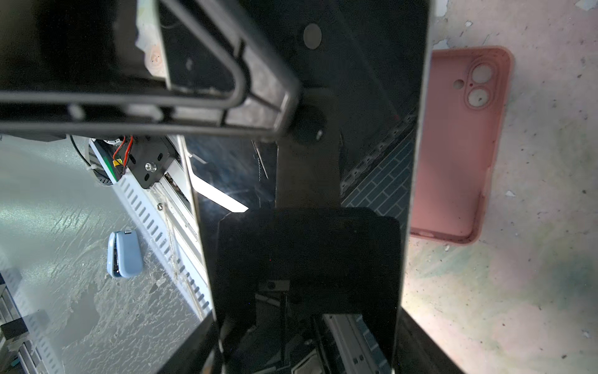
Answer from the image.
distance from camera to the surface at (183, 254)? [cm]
The depth is 27.8cm.
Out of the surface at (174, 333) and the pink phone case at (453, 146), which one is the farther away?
The surface at (174, 333) is farther.
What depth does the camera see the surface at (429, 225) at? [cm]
Depth: 19.2cm.
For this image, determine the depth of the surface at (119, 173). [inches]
That's 12.1in.
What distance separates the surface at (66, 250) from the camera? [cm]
35.7cm from the camera.
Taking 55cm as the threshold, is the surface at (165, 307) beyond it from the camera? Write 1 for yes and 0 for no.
0
